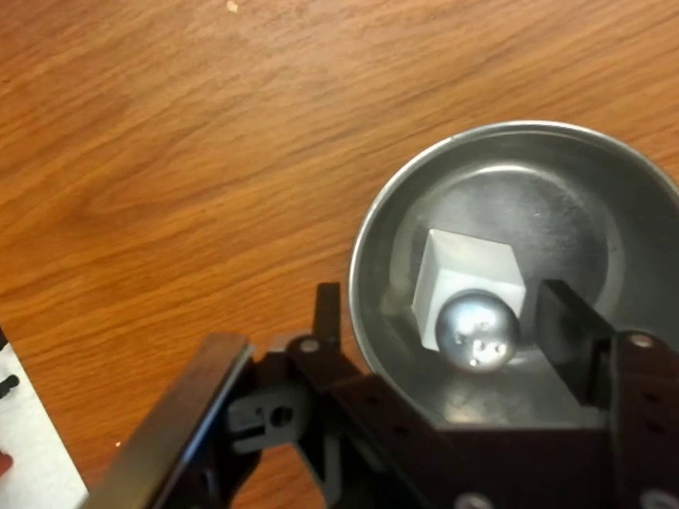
Tell me how far into the scene the spot at column 10, row 227 sits, measured from the camera. (Unit: millimeters)
268
Tell me the depth offset from the spot at column 397, row 90 to the spot at column 172, row 261. (Unit: millimeters)
38
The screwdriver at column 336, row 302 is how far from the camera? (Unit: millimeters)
No screwdriver in view
